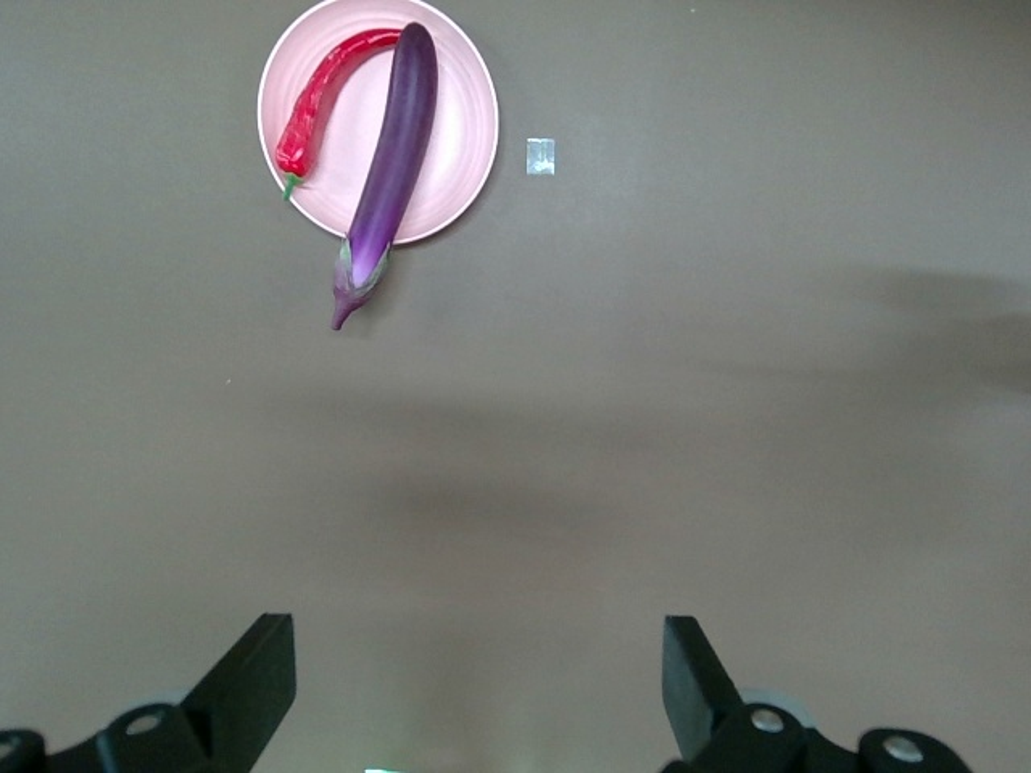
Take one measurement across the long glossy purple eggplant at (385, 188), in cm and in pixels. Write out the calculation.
True size ≈ 22.9 cm
Opposite edges: (352, 311), (428, 34)
Size in the image = √((428 − 352)² + (311 − 34)²) = 287 px
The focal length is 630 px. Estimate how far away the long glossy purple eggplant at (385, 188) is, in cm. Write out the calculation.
Depth = focal length × true size ÷ size in the image = 630 × 22.9 ÷ 287 = 50.3 cm
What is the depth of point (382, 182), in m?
0.50
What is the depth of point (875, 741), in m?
0.10
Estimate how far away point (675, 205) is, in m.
0.55
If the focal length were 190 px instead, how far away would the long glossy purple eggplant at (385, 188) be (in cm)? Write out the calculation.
Depth = focal length × true size ÷ size in the image = 190 × 22.9 ÷ 287 = 15.2 cm
